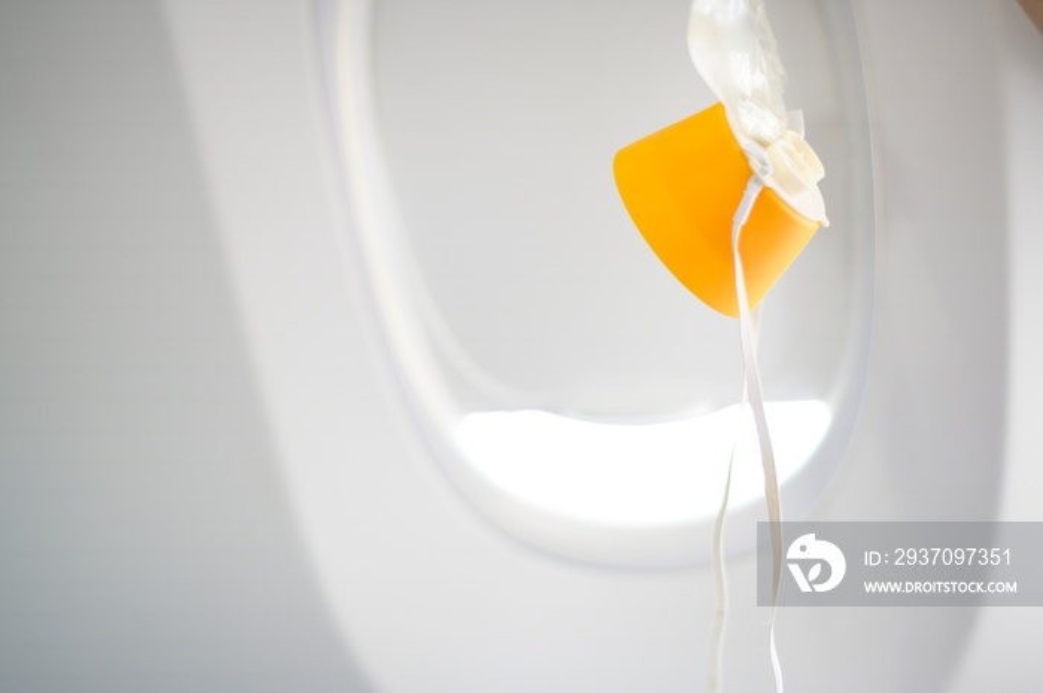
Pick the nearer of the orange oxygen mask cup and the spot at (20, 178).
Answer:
orange oxygen mask cup
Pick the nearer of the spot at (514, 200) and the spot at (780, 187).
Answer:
spot at (780, 187)
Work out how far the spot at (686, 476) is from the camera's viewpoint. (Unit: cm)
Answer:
73.4
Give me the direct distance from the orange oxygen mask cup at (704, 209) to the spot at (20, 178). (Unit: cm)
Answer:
40.5
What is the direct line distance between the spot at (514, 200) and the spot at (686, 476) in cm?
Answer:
21.0
